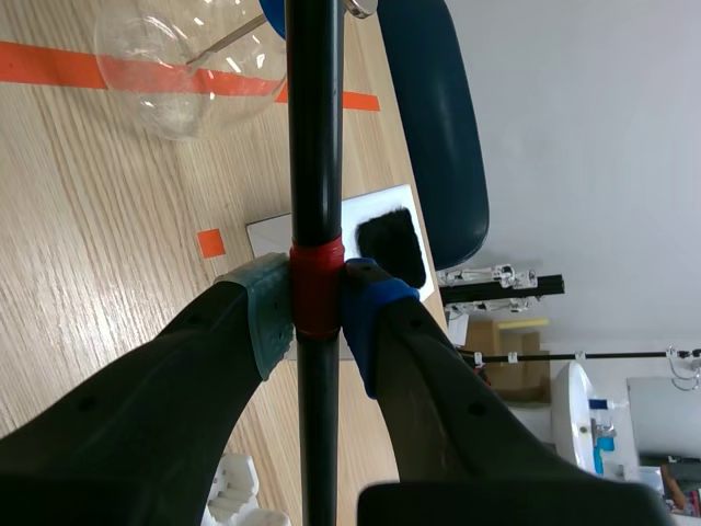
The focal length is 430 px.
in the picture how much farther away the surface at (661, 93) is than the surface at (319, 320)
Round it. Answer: 106 cm.
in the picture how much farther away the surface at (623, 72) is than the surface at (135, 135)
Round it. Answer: 89 cm.
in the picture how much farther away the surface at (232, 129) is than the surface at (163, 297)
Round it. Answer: 7 cm.
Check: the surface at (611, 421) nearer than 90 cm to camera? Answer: No.
